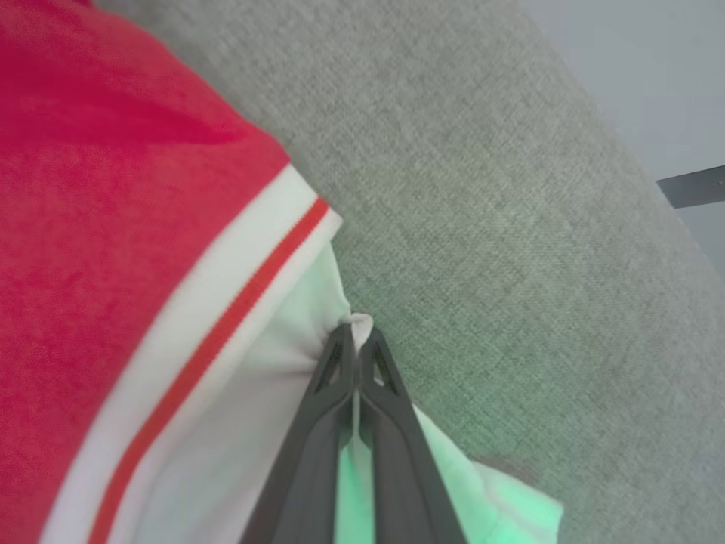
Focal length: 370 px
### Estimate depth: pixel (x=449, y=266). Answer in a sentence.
Measured from the camera, pixel (x=449, y=266) is 10.5cm away.

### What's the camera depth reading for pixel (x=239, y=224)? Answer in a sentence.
Pixel (x=239, y=224) lies at roughly 8.3cm from the camera.

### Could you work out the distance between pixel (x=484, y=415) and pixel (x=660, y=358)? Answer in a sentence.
A string stretched from pixel (x=484, y=415) to pixel (x=660, y=358) would measure 7.8cm.

